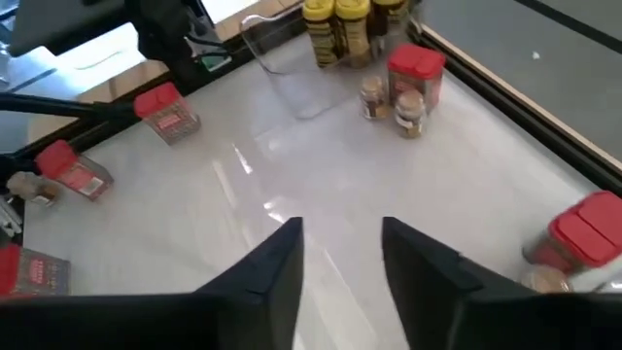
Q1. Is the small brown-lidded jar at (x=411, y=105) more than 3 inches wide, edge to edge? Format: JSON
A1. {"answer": false}

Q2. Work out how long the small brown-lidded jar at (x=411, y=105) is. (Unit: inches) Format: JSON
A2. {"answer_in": 2.5}

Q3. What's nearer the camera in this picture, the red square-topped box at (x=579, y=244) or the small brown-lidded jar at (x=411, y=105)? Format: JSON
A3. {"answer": "red square-topped box"}

